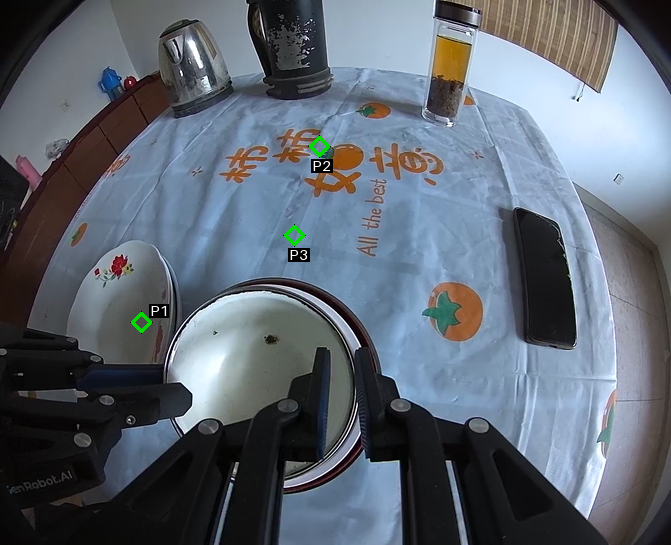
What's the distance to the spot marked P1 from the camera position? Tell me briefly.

Along the camera's viewing axis, the spot marked P1 is 19.4 centimetres out.

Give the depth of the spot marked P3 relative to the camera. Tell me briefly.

The distance from the camera to the spot marked P3 is 24.3 centimetres.

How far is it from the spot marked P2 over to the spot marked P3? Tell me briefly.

Going straight from the spot marked P2 to the spot marked P3 covers 15.0 centimetres.

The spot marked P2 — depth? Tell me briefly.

The spot marked P2 appears at a camera distance of 30.3 centimetres.

